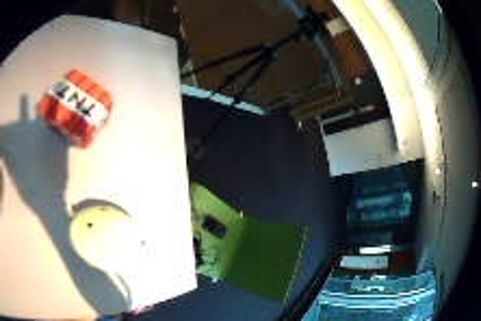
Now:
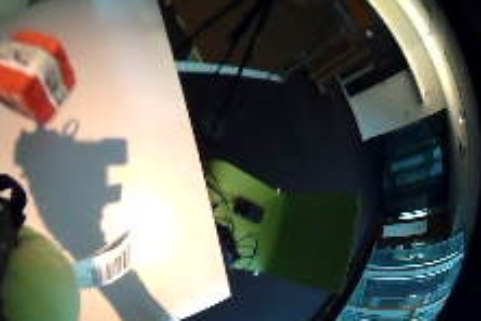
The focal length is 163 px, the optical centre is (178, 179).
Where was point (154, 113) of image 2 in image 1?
[164, 156]
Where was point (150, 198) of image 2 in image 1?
[153, 216]
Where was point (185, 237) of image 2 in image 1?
[171, 244]
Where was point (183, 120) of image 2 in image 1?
[181, 163]
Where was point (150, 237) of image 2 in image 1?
[150, 242]
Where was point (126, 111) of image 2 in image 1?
[145, 152]
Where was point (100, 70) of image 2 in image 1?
[129, 112]
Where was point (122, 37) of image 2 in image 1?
[147, 82]
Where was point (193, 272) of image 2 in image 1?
[173, 268]
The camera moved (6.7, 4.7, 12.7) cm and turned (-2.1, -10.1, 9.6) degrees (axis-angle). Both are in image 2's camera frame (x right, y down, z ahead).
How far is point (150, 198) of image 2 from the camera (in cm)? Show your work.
Same point in image 1: (153, 216)
Lens distortion: small
With the camera's turn undone = (153, 216) rotated by (2.1, 10.1, -9.6) degrees = (188, 211)
Parallax in x = 188 - 150 = 38 px
Pixels from centre = 188 - 178 = 10 px
Depth = (focal length * move right - pixels from centre * move ahead) / parallax = (163 * 6.7 - 10 * 12.7) / 38 = (1092.1 - 127) / 38 = 965.1 / 38 = 25.4 cm
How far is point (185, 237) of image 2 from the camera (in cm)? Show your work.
Same point in image 1: (171, 244)
Lens distortion: small
With the camera's turn undone = (171, 244) rotated by (2.1, 10.1, -9.6) degrees = (210, 236)
Parallax in x = 210 - 185 = 25 px
Pixels from centre = 210 - 178 = 32 px
Depth = (focal length * move right - pixels from centre * move ahead) / parallax = (163 * 6.7 - 32 * 12.7) / 25 = (1092.1 - 406.4) / 25 = 685.7 / 25 = 27.4 cm
